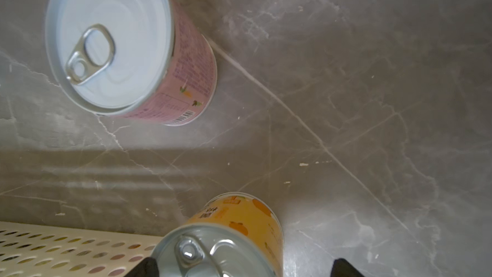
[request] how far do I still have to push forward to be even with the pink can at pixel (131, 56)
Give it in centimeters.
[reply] roughly 4.5 cm
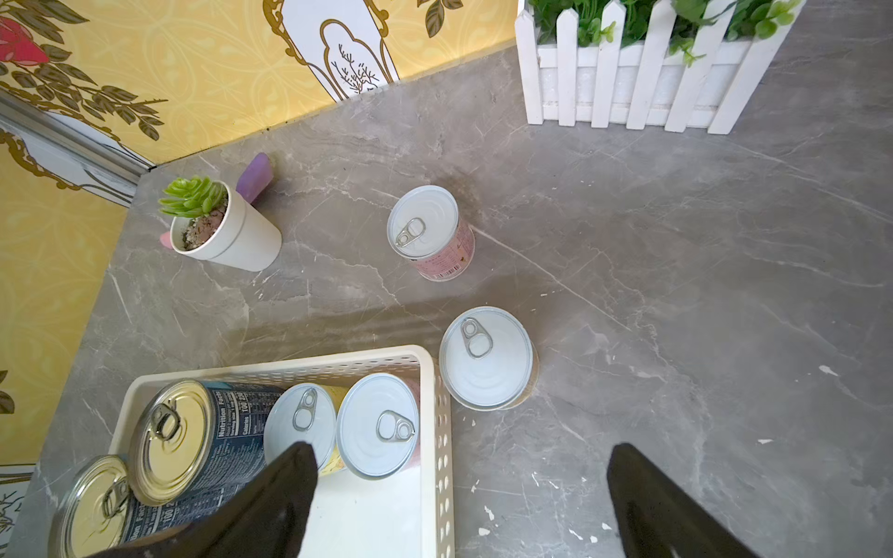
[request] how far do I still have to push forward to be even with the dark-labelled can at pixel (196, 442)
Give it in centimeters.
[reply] roughly 10.3 cm
